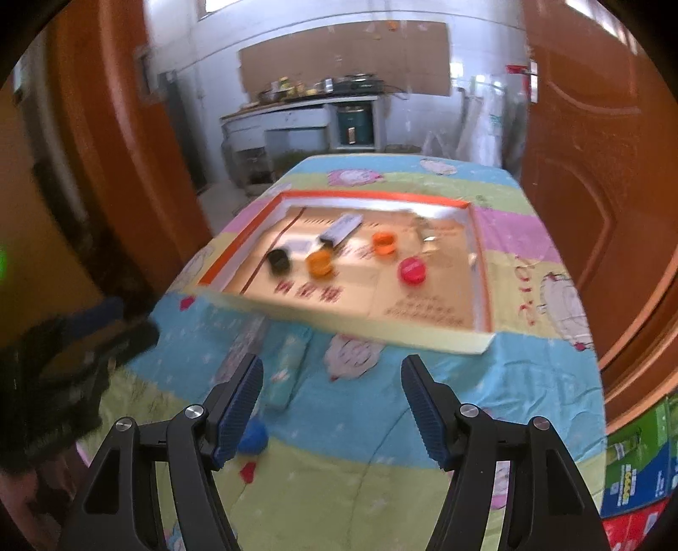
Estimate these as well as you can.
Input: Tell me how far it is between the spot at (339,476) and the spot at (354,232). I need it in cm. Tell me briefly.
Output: Best guess: 28.0 cm.
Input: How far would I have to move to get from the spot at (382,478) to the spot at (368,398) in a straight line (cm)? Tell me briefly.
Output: Close to 6.5 cm.
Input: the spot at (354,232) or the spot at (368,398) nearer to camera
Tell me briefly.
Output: the spot at (368,398)
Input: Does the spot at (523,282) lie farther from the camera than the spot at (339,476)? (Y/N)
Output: Y.
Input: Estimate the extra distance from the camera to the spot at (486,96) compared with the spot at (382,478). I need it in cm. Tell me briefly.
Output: That's about 74.4 cm.
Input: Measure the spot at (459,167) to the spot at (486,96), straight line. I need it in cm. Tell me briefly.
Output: About 93.7 cm, straight-line.
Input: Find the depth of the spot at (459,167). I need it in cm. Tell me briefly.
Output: Estimated at 50.7 cm.
